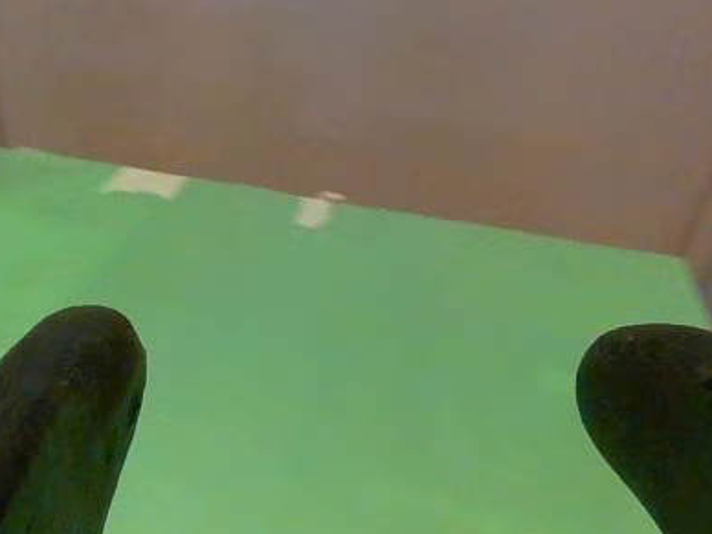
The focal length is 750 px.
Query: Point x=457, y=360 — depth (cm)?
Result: 37.8 centimeters
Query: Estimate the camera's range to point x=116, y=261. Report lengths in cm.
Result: 41.6 centimeters
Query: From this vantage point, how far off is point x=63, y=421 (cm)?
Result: 7.0 centimeters
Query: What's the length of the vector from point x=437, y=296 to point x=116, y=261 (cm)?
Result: 18.3 centimeters
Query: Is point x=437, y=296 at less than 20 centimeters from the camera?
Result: no
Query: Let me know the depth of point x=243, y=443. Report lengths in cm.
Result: 31.1 centimeters
